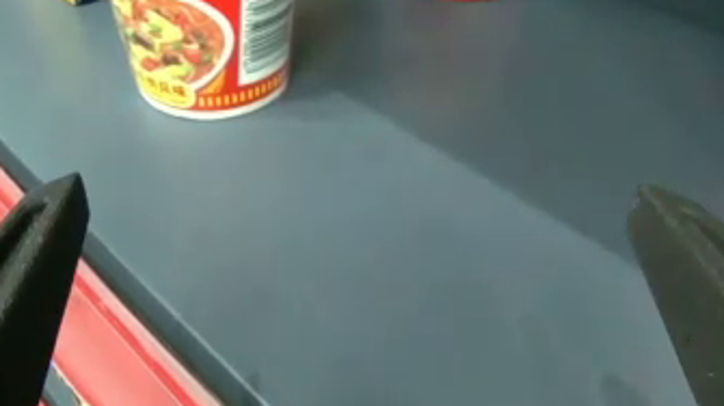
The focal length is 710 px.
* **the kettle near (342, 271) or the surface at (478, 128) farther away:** not in the image
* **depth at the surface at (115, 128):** 28.5 cm
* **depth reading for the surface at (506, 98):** 30.3 cm
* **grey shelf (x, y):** (491, 309)
